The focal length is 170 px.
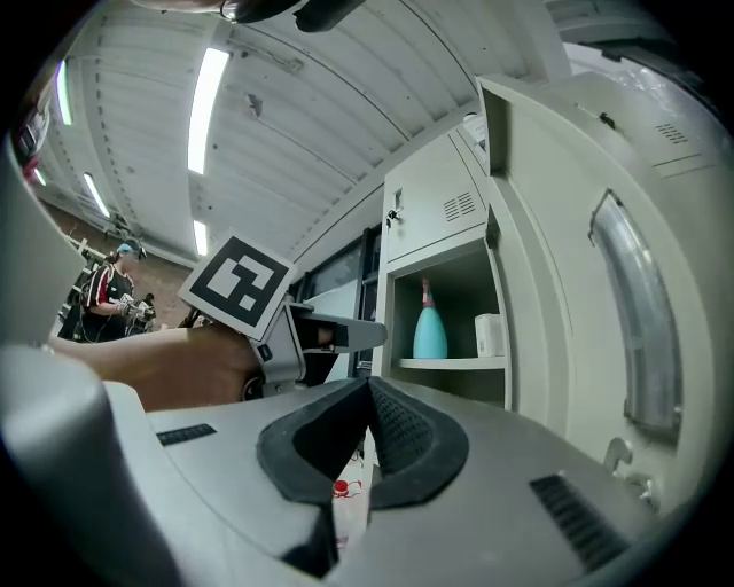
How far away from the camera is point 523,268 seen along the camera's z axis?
0.439 feet

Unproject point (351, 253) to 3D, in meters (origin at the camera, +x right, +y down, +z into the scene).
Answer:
(-0.231, -0.517, 2.220)

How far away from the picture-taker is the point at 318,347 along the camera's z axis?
140mm

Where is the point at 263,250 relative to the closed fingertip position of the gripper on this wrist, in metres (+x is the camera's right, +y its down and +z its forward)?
(-0.073, -0.085, 0.010)

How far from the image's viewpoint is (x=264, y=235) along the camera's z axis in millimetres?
2536

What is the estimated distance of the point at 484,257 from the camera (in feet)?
1.065

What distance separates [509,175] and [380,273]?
0.359m

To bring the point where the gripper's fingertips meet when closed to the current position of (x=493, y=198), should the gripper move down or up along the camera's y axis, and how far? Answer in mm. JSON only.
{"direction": "up", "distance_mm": 172}

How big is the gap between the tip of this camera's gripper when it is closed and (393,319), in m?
0.345

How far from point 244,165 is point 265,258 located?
2.257m

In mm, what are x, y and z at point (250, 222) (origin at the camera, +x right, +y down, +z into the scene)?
(-1813, -1080, 2240)

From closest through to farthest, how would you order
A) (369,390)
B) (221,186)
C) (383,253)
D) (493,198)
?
(369,390) → (493,198) → (383,253) → (221,186)

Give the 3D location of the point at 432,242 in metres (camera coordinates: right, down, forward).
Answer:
(0.142, -0.114, 0.364)

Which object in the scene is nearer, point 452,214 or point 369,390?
point 369,390

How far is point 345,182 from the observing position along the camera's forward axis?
1691 mm

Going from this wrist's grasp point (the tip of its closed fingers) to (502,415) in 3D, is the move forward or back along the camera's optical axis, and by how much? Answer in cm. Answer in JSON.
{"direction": "back", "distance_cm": 5.3}

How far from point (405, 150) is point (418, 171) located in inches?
46.25

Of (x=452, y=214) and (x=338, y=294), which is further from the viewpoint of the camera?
(x=338, y=294)

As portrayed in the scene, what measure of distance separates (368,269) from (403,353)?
1388mm

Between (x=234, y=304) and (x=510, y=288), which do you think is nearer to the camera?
(x=234, y=304)

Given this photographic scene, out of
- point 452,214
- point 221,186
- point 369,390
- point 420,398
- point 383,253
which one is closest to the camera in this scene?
point 420,398

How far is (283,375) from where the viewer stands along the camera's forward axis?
0.108 m

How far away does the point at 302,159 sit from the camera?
141.9 cm

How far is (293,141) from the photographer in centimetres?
122.7

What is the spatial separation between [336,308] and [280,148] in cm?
183.5

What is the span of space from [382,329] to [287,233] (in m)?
2.823

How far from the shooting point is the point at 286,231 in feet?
7.984
